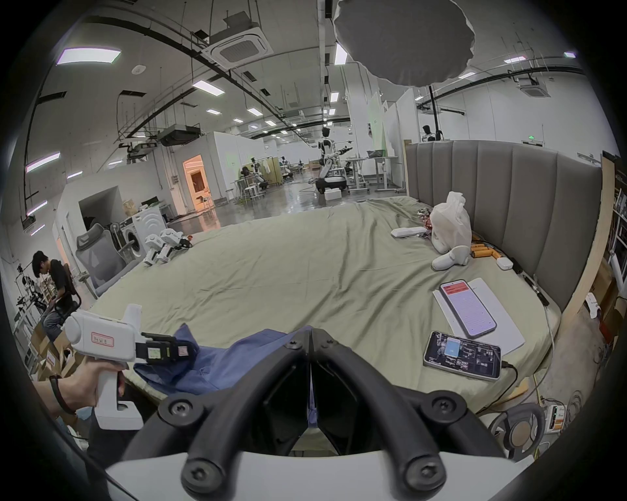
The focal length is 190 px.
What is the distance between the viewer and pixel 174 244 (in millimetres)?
931

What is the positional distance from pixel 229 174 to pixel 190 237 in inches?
270.29

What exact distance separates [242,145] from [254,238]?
786.7 cm

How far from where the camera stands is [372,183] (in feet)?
15.041

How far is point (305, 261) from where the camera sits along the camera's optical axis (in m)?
0.604

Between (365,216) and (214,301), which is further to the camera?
(365,216)

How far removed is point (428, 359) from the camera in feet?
0.761

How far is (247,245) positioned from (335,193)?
9.792ft

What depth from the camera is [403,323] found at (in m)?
0.320

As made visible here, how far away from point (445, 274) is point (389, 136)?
3991 mm

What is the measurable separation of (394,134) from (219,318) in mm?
4094

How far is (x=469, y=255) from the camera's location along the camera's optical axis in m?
0.452

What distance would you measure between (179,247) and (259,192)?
5.501 meters

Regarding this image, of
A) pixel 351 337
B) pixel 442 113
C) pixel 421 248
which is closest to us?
pixel 351 337

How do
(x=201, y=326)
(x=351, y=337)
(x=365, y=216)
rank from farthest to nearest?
(x=365, y=216)
(x=201, y=326)
(x=351, y=337)

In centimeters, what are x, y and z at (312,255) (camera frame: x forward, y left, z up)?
(63.3, 0.4, -1.4)

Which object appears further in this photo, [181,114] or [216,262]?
[181,114]

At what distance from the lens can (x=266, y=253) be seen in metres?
0.718

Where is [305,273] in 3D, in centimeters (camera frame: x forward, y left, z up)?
(54.2, 2.4, -6.5)

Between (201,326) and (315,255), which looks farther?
(315,255)

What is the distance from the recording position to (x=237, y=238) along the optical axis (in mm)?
947

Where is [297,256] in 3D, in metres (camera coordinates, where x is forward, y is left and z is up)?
(0.642, 0.056, -0.020)

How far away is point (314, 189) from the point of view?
5169 millimetres
